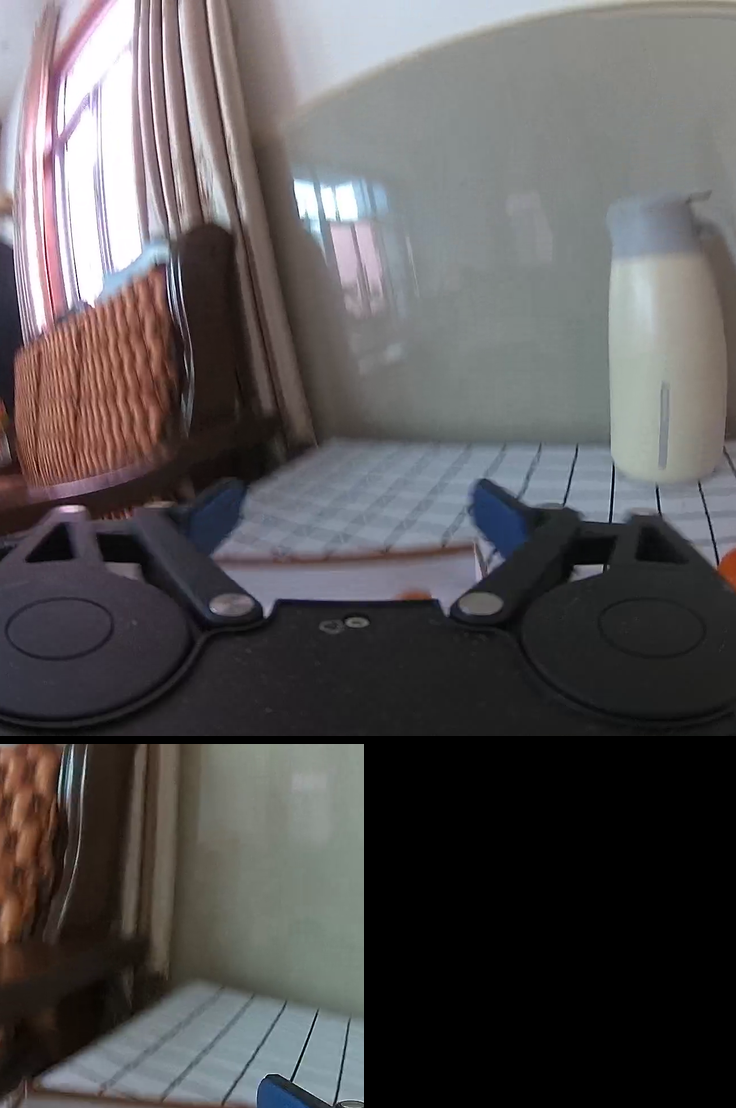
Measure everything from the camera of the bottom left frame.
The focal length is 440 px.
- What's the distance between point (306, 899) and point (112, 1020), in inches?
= 13.2
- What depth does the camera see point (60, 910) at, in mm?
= 531
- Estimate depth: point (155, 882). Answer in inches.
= 25.6
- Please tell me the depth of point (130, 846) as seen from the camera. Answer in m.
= 0.641
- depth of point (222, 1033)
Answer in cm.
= 48.4
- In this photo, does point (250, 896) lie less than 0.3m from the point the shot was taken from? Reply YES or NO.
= NO.
